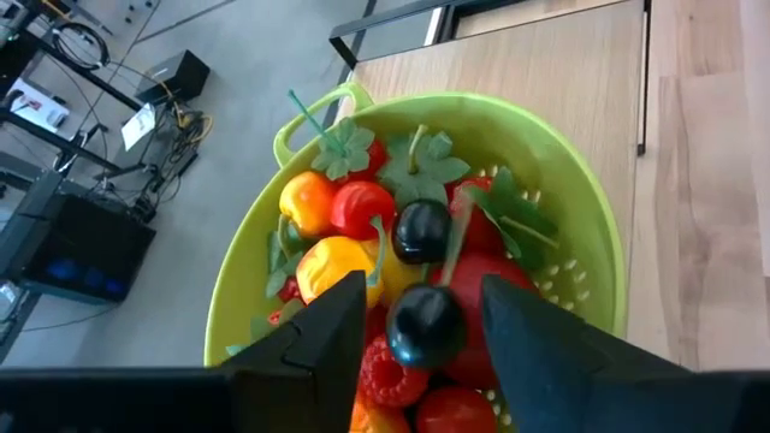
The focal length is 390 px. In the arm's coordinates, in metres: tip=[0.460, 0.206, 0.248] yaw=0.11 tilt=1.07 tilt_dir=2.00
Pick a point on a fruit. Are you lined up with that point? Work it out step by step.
Fruit: pixel (397, 277)
Going straight down, the gripper lands at: (427, 291)
Error right in the picture ≈ -0.021 m
Error up in the picture ≈ 0.019 m
Picture right, in the arm's axes = (cos(yaw), sin(yaw)) = (cos(0.11), sin(0.11)) = (0.994, 0.110)
Picture up, in the arm's axes = (-sin(yaw), cos(yaw)) = (-0.110, 0.994)
Move = error right * picture right + error up * picture up = -0.021 * (0.994, 0.110) + 0.019 * (-0.110, 0.994) = (-0.023, 0.017) m
New position = tip + move = (0.460, 0.206) + (-0.023, 0.017) = (0.437, 0.223) m
Length of the move = sqrt((-0.023)^2 + 0.017^2) = 0.029 m
Lined up (within 0.02 m)? 0.029 >= 0.02, so no
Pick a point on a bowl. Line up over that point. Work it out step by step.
Bowl: pixel (578, 229)
Going straight down, the gripper lands at: (427, 291)
Error right in the picture ≈ 0.043 m
Error up in the picture ≈ 0.023 m
Picture right, in the arm's axes = (cos(yaw), sin(yaw)) = (cos(0.11), sin(0.11)) = (0.994, 0.110)
Picture up, in the arm's axes = (-sin(yaw), cos(yaw)) = (-0.110, 0.994)
Move = error right * picture right + error up * picture up = 0.043 * (0.994, 0.110) + 0.023 * (-0.110, 0.994) = (0.040, 0.028) m
New position = tip + move = (0.460, 0.206) + (0.040, 0.028) = (0.500, 0.234) m
Length of the move = sqrt(0.040^2 + 0.028^2) = 0.049 m
Lined up to begin with (within 0.02 m)? 0.049 >= 0.02, so no
